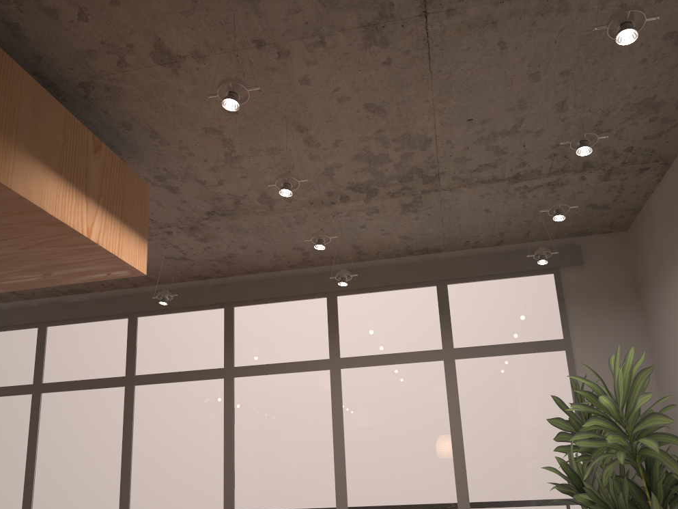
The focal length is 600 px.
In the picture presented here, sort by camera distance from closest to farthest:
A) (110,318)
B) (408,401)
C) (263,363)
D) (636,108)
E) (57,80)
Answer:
1. (57,80)
2. (636,108)
3. (408,401)
4. (263,363)
5. (110,318)

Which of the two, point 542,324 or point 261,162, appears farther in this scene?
point 542,324

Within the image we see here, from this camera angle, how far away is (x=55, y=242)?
300 centimetres

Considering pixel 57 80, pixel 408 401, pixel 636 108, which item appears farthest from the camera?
pixel 408 401

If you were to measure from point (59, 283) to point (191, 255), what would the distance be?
1.82m

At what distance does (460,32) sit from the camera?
9.62 ft

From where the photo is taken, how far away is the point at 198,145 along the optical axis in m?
3.70

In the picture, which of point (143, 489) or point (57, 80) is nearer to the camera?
point (57, 80)

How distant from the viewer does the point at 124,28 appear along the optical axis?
9.15 ft

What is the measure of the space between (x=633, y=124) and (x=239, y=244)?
3077 mm

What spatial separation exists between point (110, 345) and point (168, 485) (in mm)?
1524

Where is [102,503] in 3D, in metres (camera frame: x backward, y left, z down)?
(-5.38, 2.20, 2.30)

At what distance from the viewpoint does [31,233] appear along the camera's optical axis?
2.89m

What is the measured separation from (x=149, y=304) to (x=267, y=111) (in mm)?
3202

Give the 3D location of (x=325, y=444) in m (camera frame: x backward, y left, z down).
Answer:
(-5.18, 0.12, 1.67)

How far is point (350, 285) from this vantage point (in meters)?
5.60

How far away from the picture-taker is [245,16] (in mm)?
2761

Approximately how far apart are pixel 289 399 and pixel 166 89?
3.11m

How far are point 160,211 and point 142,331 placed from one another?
187 centimetres

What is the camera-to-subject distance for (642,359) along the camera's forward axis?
343 cm

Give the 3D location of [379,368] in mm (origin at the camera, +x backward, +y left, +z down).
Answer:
(-5321, -366, 1018)

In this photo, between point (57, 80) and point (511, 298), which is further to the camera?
point (511, 298)

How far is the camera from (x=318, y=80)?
3.20 m
